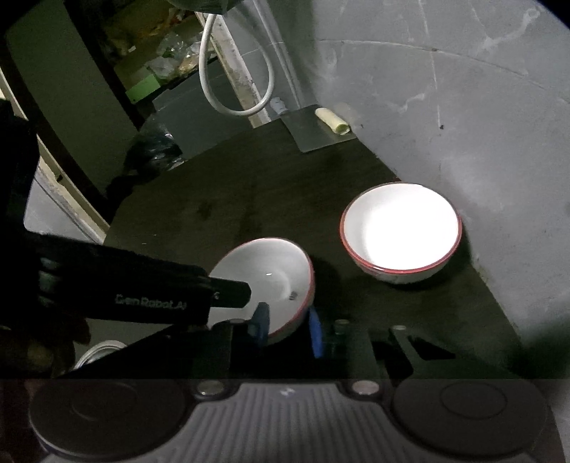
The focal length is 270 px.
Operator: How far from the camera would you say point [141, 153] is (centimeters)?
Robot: It's 149.6cm away.
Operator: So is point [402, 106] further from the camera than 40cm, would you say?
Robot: No
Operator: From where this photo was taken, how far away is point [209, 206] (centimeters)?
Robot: Its depth is about 34.6cm.
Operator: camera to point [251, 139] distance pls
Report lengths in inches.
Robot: Estimated at 17.7in.
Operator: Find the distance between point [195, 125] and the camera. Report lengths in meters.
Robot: Close to 1.005m.
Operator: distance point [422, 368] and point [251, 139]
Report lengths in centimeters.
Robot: I get 46.4cm.
